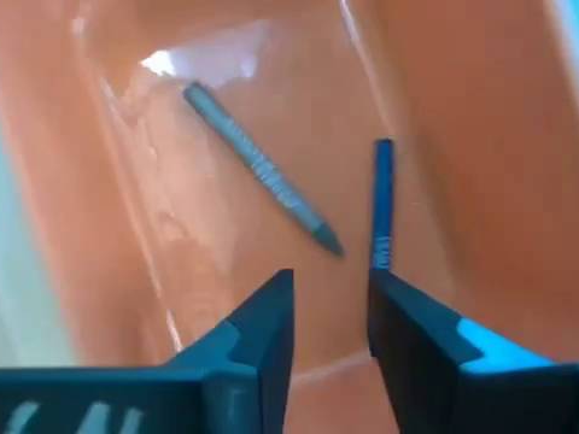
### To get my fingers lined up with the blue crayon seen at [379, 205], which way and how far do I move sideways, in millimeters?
22 millimeters to the right.

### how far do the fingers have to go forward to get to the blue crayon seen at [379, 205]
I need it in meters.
Approximately 0.054 meters.

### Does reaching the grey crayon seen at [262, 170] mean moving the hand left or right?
Left.

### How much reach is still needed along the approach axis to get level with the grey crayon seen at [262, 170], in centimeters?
Approximately 5.8 centimeters.

